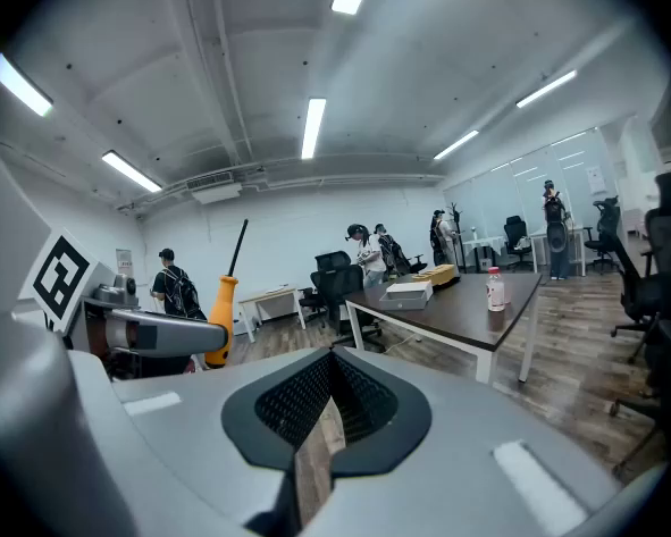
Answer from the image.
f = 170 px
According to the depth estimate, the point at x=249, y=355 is two hundred nine centimetres from the camera.
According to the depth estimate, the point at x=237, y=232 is three hundred thirty-five centimetres from the camera.
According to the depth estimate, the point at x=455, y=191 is four hundred one centimetres from the camera.
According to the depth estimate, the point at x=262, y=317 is three hundred forty-four centimetres from the camera.
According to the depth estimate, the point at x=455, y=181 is three hundred ninety centimetres from the camera.
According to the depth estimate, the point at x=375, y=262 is two hundred thirty-one centimetres from the camera.
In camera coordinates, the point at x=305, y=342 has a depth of two hundred twenty-six centimetres.
